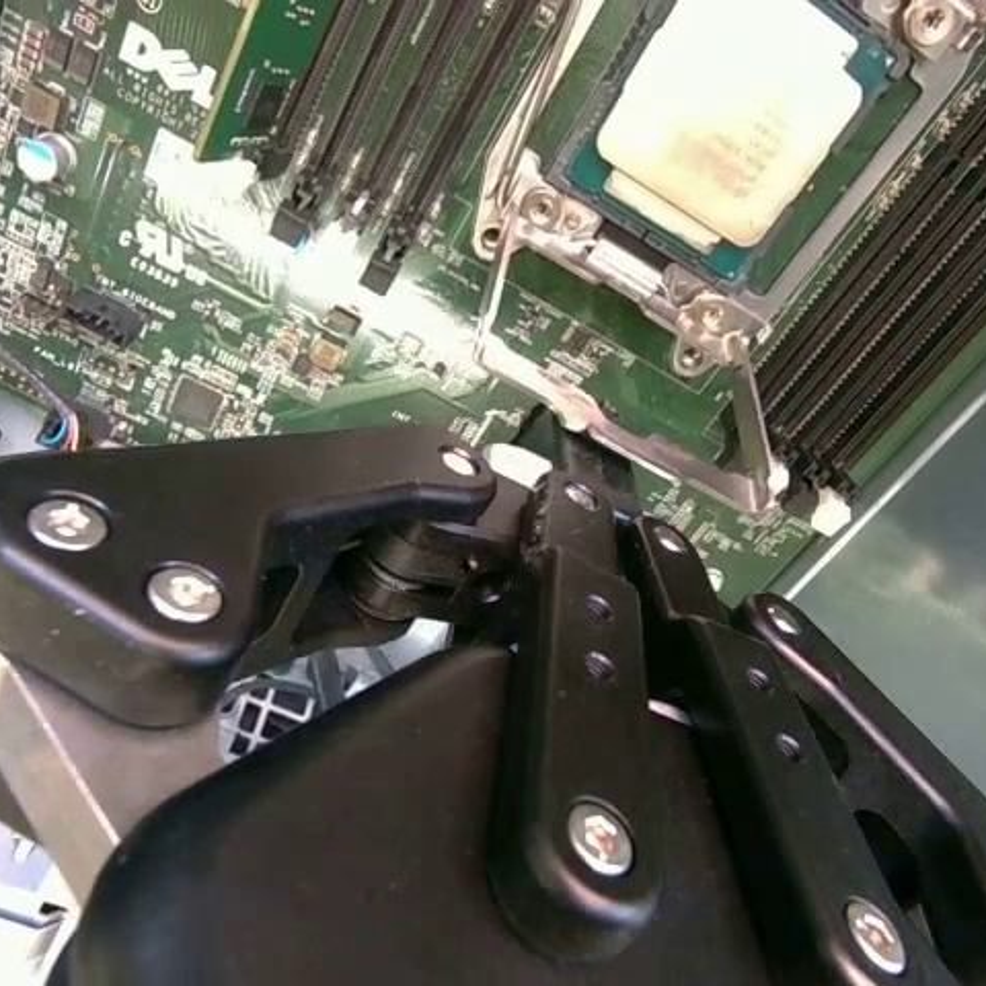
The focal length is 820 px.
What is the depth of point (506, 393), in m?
0.204
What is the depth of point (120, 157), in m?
0.175
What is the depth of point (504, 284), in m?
0.190
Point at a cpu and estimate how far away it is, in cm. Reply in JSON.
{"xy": [736, 124], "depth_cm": 16.4}
